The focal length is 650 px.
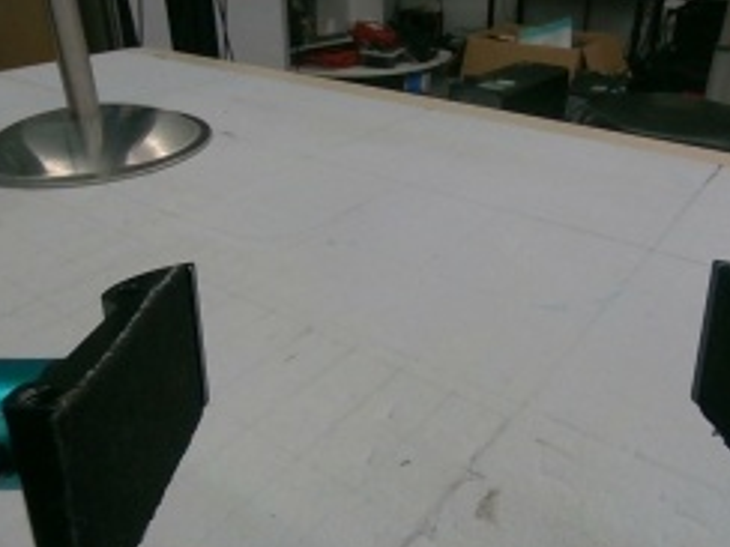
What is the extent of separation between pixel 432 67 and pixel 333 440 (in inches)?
126.40

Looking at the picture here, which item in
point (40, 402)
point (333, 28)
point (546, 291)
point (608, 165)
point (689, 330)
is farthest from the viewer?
point (333, 28)

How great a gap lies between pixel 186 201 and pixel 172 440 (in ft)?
0.868

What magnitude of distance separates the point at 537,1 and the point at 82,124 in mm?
3506

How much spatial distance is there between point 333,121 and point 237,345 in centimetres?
27.0

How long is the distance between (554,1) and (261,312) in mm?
3609

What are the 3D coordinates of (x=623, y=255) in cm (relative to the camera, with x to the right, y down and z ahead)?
(11.2, -0.8, 27.7)

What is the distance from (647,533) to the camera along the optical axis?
15.5cm

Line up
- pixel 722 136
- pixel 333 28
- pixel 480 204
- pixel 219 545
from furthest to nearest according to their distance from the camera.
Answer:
pixel 333 28, pixel 722 136, pixel 480 204, pixel 219 545

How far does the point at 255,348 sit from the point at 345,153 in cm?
20.0

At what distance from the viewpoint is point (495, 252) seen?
28.3 cm

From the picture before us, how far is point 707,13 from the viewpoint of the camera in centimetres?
271.1

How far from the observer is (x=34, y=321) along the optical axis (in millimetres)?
241

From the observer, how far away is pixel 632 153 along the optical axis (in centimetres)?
38.8

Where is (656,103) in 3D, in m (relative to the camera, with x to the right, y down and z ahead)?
(0.572, -0.335, 1.254)

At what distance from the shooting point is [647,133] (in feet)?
3.588

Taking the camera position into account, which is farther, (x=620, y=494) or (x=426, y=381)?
(x=426, y=381)

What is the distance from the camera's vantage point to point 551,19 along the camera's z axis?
3427mm

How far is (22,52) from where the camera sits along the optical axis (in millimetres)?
1859

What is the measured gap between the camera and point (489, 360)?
8.49 inches

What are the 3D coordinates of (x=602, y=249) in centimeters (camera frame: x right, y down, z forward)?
(10.5, -1.1, 28.3)

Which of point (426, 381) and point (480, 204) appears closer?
point (426, 381)

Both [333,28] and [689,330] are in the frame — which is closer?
[689,330]
